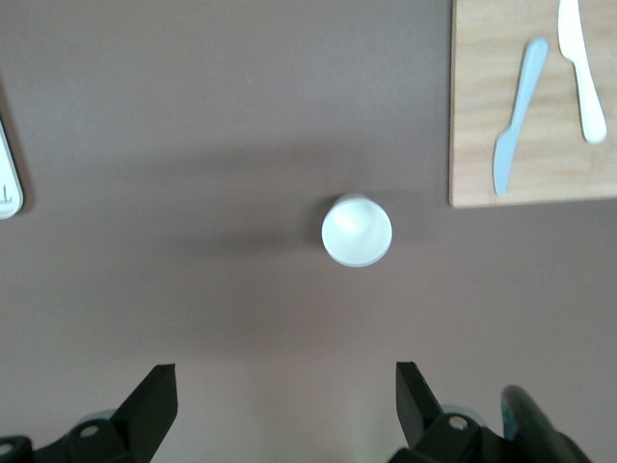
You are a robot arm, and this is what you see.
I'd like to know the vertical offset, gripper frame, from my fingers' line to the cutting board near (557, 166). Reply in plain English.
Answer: Target offset 4.2 in up.
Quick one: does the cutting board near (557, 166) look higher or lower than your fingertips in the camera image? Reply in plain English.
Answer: The cutting board near (557, 166) is higher in the camera image.
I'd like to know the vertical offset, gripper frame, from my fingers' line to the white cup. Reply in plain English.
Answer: Target offset 1.2 in up.
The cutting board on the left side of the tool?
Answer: Nope
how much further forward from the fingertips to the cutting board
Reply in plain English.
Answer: Around 11.4 in to go.
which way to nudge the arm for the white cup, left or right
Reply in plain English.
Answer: Right, as far as I can tell.
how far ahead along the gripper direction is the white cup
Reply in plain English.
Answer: 11.6 in or so.
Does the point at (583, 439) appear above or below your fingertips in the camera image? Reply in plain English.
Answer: In the camera image, the point at (583, 439) is below the fingertips.
